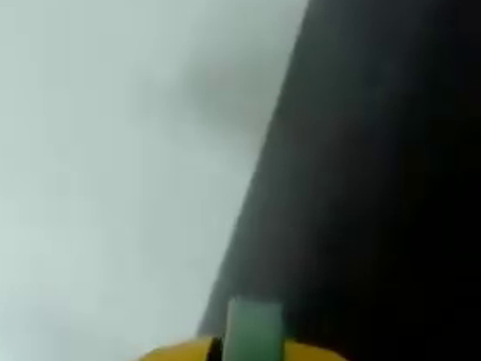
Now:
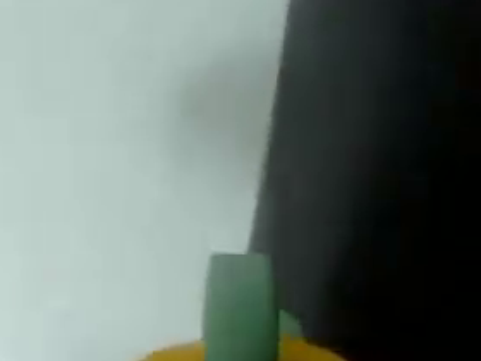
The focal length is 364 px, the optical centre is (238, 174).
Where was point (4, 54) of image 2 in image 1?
[32, 17]
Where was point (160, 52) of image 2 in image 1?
[179, 41]
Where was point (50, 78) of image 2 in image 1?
[71, 47]
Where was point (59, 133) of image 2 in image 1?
[69, 101]
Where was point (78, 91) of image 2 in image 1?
[95, 65]
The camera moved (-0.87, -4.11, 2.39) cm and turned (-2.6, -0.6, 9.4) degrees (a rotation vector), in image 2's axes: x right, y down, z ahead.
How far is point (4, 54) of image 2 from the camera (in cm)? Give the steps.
In image 1: (32, 17)
Lens distortion: too large to triangulate
Estimated depth ~ 58.5 cm
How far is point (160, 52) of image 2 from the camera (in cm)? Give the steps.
In image 1: (179, 41)
Lens distortion: too large to triangulate
Estimated depth ~ 61.0 cm
